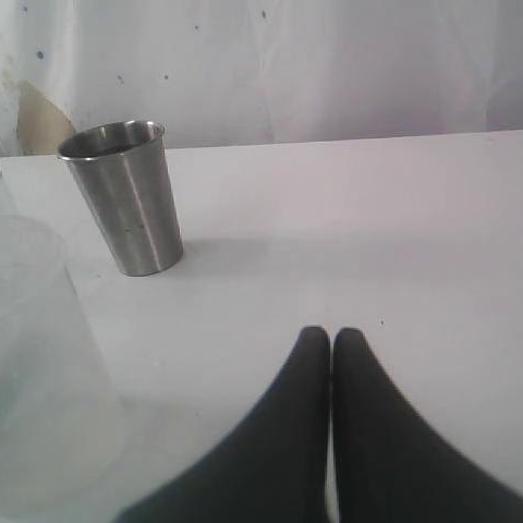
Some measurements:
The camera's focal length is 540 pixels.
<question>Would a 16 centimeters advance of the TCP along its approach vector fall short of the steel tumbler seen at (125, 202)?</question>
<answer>Yep</answer>
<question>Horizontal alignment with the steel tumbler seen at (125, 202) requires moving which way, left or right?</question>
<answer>Left</answer>
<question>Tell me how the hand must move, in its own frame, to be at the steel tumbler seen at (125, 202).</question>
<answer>Left 14.5 centimeters, down 3.9 centimeters and forward 28.4 centimeters</answer>
